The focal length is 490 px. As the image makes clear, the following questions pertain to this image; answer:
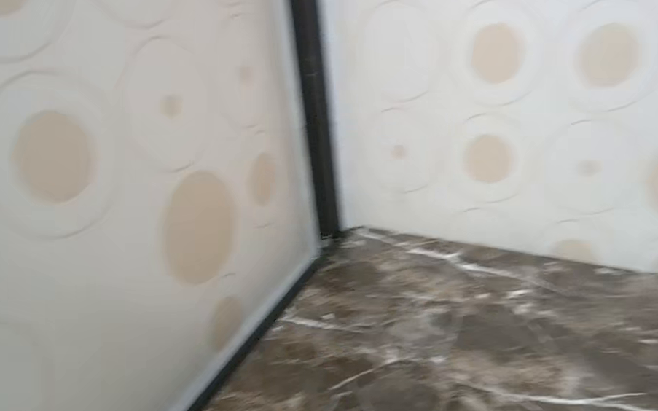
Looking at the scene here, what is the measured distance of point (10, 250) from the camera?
336mm

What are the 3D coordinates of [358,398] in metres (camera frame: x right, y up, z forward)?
(0.027, -0.154, 0.406)

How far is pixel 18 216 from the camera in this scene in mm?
339

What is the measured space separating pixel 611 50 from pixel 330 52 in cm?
31.2

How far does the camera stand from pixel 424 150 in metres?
0.609

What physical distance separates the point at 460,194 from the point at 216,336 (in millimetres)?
329

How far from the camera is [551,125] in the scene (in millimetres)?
529

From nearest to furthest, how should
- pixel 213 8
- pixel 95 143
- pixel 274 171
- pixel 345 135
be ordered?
1. pixel 95 143
2. pixel 213 8
3. pixel 274 171
4. pixel 345 135

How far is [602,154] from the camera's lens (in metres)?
0.516

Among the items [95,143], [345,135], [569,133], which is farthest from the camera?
[345,135]

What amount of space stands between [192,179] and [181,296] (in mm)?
103

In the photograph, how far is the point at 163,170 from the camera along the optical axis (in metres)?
0.446

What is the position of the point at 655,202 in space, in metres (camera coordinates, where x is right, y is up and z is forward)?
(0.361, 0.003, 0.508)

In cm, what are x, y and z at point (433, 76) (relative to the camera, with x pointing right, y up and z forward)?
(12.3, 13.6, 56.9)

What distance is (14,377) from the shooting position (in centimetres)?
34.3

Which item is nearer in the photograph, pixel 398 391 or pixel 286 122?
pixel 398 391

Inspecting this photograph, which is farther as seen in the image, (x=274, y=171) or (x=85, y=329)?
(x=274, y=171)

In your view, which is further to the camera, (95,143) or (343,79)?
(343,79)

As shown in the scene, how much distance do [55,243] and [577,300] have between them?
18.35 inches

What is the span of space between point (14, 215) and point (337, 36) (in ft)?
1.283

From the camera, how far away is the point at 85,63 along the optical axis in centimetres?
37.3

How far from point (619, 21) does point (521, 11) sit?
0.094 meters

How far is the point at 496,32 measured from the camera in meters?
0.520
